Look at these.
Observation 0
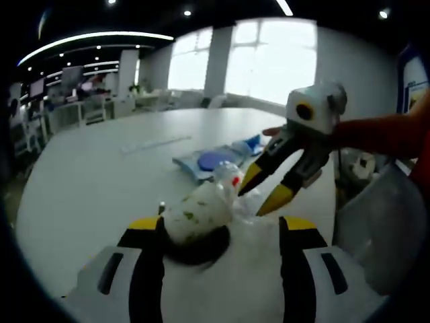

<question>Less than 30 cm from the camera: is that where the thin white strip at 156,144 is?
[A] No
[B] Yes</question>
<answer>A</answer>
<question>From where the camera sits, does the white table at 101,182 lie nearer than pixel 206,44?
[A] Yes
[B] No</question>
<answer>A</answer>
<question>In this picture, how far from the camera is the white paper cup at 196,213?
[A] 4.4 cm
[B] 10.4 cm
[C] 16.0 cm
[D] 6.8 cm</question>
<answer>C</answer>
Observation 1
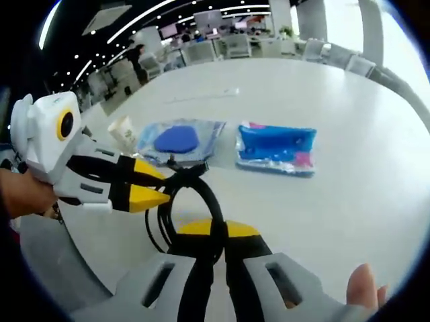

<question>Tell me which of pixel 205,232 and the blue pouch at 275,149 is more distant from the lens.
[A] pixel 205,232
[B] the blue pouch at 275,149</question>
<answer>B</answer>
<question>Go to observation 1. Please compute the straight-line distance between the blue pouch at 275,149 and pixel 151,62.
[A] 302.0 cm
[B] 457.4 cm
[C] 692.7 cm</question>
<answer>A</answer>
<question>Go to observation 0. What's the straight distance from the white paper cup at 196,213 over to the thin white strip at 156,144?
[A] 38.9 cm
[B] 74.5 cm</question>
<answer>A</answer>
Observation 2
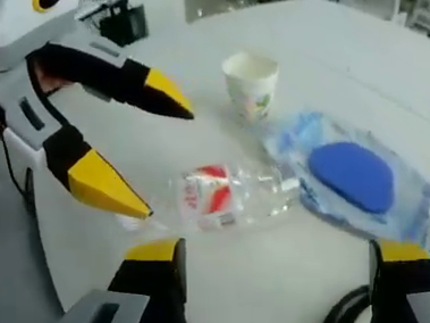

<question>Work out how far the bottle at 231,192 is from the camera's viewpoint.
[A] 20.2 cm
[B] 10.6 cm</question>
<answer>A</answer>
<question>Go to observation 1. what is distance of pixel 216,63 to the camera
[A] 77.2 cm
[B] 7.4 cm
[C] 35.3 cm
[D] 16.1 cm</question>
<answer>A</answer>
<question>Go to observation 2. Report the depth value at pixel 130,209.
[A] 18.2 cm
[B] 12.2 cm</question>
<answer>B</answer>
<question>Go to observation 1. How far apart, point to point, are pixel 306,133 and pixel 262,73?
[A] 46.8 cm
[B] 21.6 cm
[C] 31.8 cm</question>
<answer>A</answer>
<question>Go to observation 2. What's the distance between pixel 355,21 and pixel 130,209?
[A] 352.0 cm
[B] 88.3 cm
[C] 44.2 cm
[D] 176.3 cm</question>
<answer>B</answer>
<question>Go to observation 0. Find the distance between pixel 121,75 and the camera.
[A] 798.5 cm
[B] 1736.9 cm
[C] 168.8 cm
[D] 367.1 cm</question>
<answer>D</answer>
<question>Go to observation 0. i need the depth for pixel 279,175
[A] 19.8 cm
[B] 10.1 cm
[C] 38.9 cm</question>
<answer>C</answer>
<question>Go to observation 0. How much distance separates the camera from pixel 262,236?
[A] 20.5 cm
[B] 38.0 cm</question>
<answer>A</answer>
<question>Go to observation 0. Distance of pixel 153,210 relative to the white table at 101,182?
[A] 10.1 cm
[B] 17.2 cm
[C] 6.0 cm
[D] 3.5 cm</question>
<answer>B</answer>
